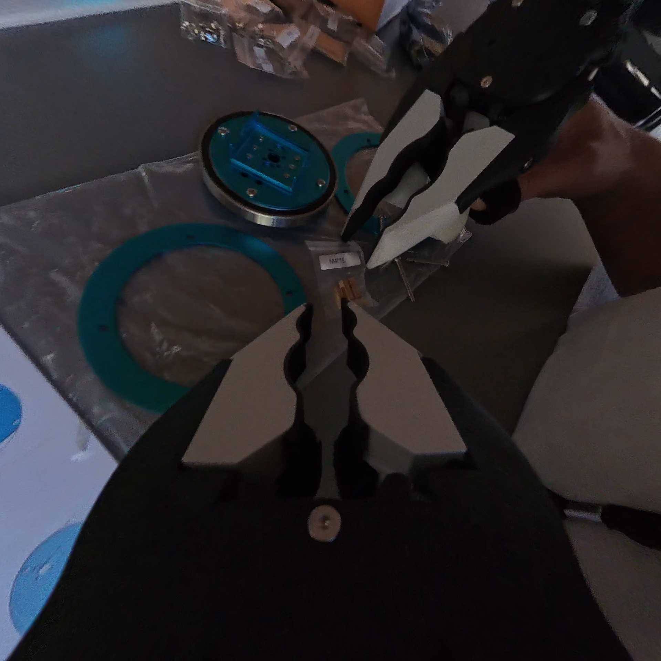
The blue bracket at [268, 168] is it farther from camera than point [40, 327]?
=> Yes.
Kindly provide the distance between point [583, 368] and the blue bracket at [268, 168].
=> 26.8 centimetres
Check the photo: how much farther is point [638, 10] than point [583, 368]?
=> It's 105.6 centimetres deeper.
